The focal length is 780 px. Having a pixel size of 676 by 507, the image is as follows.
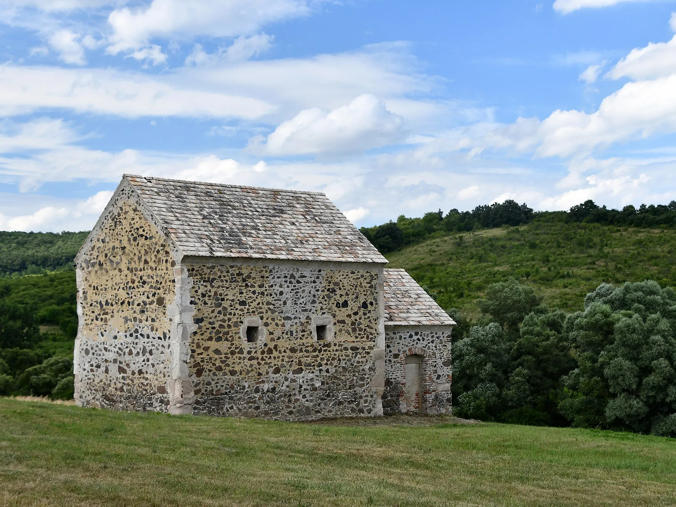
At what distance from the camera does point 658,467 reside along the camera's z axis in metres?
15.2

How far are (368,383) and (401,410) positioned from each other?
6.47ft

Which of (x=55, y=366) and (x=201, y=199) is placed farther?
(x=55, y=366)

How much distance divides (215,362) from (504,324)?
1910 cm

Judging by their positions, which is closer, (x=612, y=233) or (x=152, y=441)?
(x=152, y=441)

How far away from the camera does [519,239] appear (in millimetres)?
60195

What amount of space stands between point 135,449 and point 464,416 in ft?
60.9

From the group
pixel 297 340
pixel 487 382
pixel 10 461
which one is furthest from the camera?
pixel 487 382

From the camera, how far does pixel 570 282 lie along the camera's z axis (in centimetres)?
4607

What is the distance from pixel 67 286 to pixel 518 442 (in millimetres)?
38828

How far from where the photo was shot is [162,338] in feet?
57.9

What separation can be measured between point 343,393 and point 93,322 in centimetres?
653

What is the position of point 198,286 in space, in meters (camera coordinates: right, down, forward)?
(-3.12, 0.75, 17.43)

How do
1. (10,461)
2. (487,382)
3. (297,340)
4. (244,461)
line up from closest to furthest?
(10,461)
(244,461)
(297,340)
(487,382)

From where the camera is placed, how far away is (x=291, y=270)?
742 inches

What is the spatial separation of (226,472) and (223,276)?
7511mm

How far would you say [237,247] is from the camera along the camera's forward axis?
18.1 m

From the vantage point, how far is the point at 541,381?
29809mm

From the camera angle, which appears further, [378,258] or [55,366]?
[55,366]

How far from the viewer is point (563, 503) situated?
10880 mm

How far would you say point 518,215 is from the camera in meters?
68.1

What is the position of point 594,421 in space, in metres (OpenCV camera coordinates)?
(8.86, 5.80, 26.89)

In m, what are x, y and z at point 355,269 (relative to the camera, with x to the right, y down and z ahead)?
(0.44, 0.41, 19.95)
